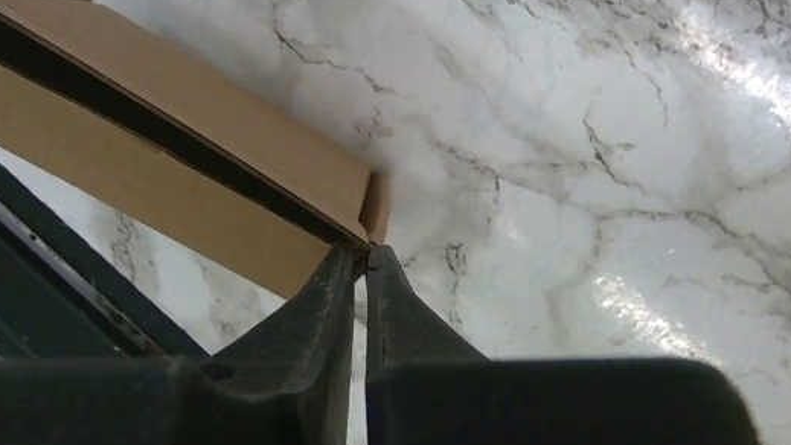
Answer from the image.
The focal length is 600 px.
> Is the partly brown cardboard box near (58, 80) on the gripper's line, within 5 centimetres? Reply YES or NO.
NO
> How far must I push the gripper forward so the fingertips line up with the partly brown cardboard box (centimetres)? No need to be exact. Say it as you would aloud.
four centimetres
